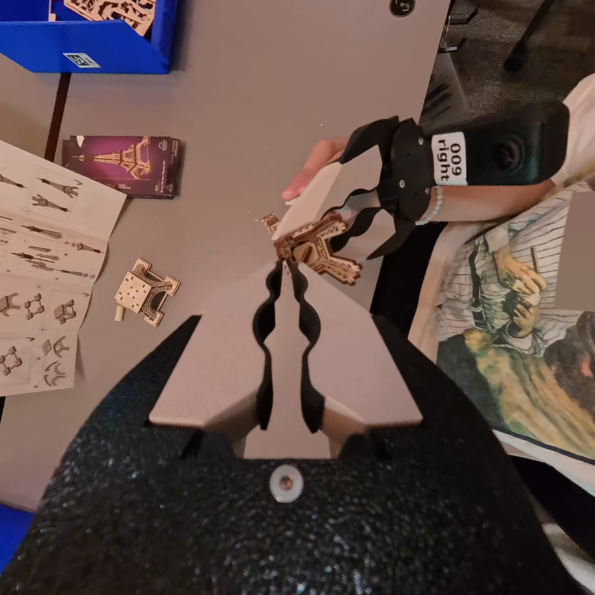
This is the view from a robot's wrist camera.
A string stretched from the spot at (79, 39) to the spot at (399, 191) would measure 506 mm.
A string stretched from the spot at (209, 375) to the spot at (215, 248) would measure 389 mm.
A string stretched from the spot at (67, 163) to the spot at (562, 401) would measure 721 mm.
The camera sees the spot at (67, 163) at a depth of 447 mm.
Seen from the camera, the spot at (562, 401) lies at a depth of 256 mm.
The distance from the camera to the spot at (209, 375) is 75 mm.
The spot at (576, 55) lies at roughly 1026 mm from the camera.
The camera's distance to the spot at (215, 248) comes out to 436 mm.
